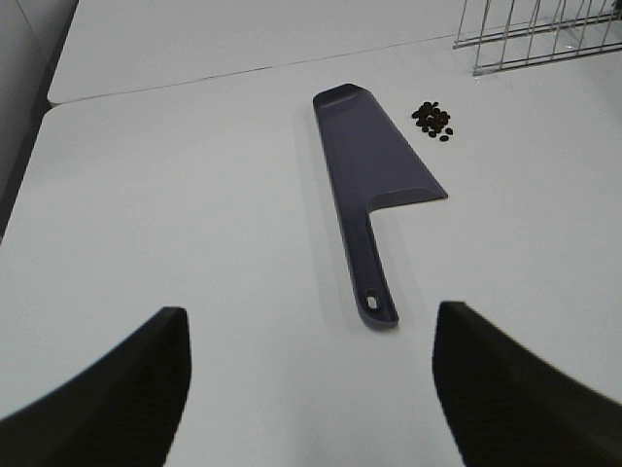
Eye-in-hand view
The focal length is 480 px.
**Question:** I wonder if point (418, 192) is further away from the camera than the beans near (431, 119).
**Answer:** No.

**Question:** Is point (318, 451) at less than 0.7 m from the camera?
**Answer:** Yes.

**Question:** What depth does the camera see point (602, 365) at? A rough figure will do.
**Answer:** Around 0.37 m.

**Question:** how far away is point (447, 154) from the camera in this shot
A rough figure will do.
**Answer:** Around 0.54 m.

**Question:** Straight-line distance, point (602, 365) to the beans near (431, 119)? A rough figure will do.
**Answer:** Around 0.32 m.

**Question:** What distance is point (327, 390) from the camera at? A rough figure will do.
**Answer:** Around 0.37 m.

